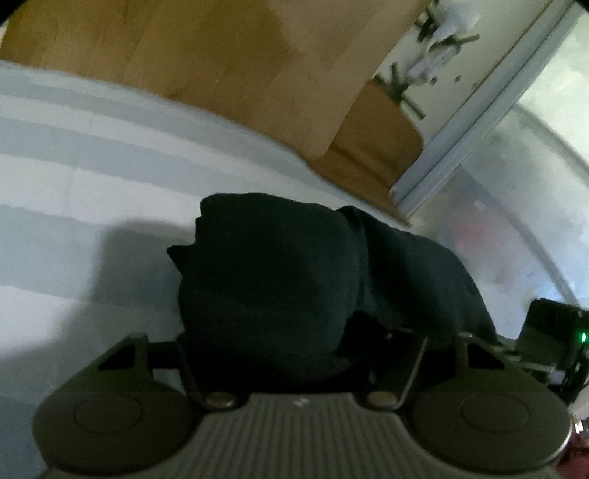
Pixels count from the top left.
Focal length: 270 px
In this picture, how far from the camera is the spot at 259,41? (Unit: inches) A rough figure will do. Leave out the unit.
16
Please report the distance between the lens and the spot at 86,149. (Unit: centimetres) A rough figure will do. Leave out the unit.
21
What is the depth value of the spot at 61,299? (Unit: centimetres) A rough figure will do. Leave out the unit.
12
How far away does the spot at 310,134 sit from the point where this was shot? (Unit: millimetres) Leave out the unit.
603
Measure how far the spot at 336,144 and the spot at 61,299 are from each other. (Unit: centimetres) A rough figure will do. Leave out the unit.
65
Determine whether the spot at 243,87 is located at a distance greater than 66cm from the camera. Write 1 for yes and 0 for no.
0
